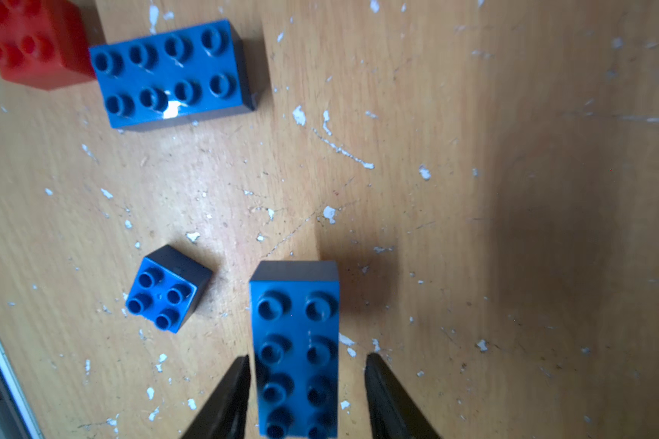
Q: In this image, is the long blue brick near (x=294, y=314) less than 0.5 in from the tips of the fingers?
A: no
